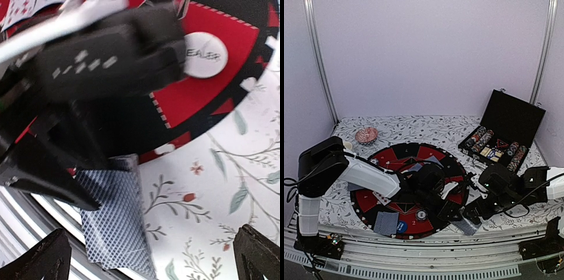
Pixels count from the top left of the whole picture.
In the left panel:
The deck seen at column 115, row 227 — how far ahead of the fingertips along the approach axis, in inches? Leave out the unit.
1.6
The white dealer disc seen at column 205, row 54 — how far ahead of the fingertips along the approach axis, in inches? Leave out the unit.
4.6
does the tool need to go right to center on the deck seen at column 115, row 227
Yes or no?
No
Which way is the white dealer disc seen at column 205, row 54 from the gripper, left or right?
right
